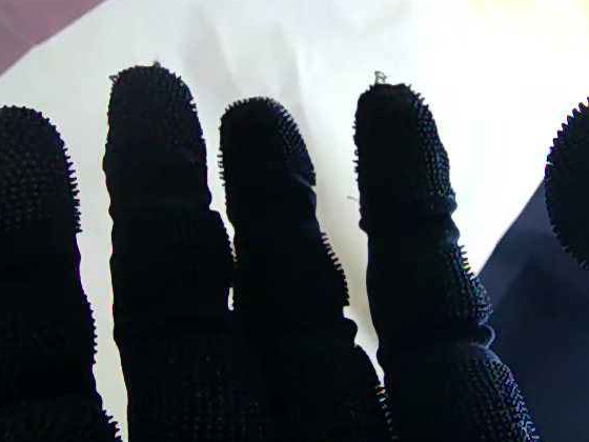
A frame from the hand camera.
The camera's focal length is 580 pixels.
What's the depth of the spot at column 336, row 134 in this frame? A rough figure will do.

The camera is 39 in from the spot at column 336, row 134.

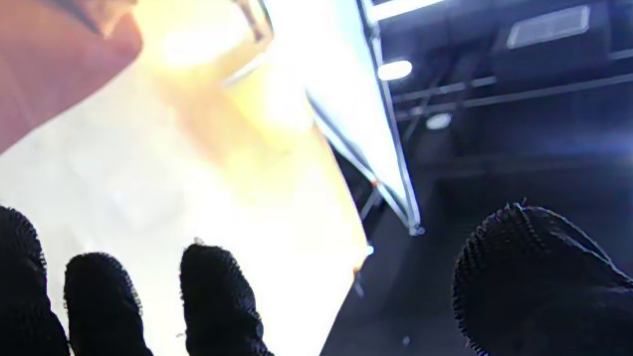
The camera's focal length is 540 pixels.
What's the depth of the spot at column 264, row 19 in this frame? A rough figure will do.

The camera is 50 in from the spot at column 264, row 19.

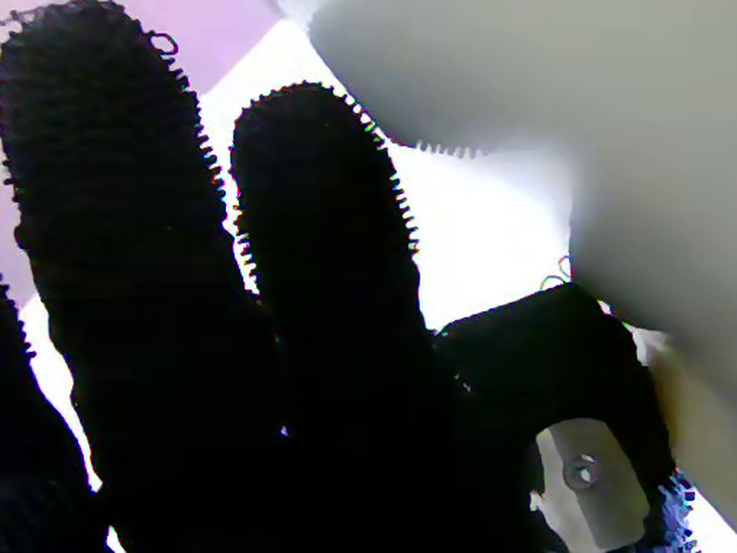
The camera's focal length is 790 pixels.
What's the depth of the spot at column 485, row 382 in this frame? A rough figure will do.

The camera is 4 in from the spot at column 485, row 382.

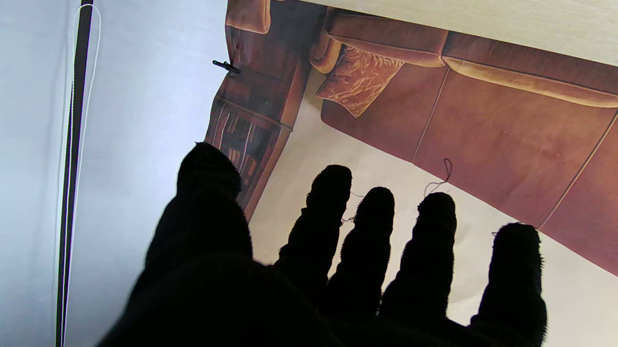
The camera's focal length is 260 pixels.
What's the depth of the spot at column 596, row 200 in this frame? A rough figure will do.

The camera is 20 in from the spot at column 596, row 200.

